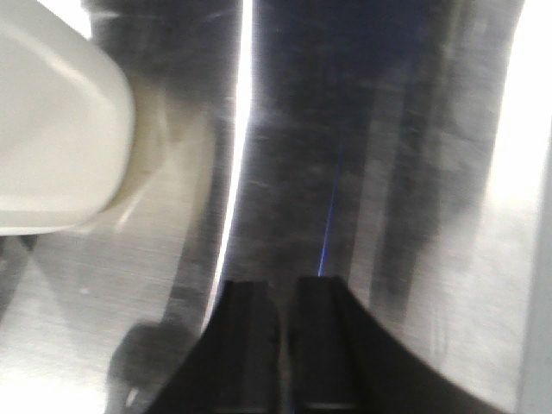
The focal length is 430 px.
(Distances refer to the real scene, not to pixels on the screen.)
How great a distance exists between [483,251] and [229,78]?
17.6 centimetres

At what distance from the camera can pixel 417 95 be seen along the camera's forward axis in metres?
0.24

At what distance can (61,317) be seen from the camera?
25.5cm

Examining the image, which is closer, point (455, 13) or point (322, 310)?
point (322, 310)

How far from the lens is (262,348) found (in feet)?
0.27

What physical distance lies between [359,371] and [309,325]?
19 millimetres

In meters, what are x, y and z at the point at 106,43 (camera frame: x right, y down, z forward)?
(-0.110, -0.097, 0.279)

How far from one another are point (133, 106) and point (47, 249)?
0.10 meters

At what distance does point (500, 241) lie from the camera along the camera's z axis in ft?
0.77

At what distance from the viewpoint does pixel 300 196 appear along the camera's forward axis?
0.794 ft

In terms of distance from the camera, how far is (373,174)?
0.779ft

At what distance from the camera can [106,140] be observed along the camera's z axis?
249 millimetres

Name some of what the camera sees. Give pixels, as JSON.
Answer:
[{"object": "bin", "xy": [52, 129]}]

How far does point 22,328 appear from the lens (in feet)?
0.85

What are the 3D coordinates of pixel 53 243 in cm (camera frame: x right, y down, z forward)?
(-13.6, 3.1, 26.3)

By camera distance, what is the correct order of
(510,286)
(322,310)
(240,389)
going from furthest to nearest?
(510,286) → (322,310) → (240,389)

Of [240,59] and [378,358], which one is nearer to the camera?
[378,358]

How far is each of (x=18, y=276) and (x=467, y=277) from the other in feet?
0.87
